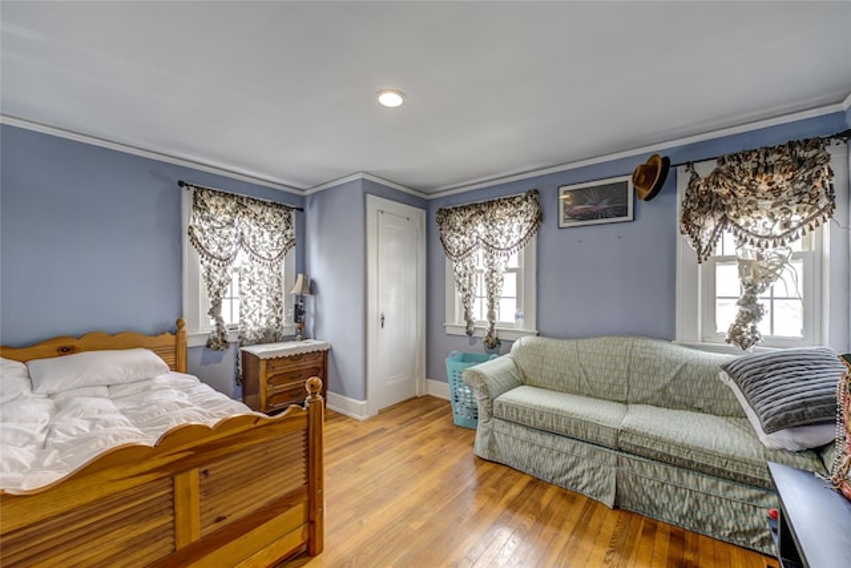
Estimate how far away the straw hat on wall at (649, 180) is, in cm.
263.7
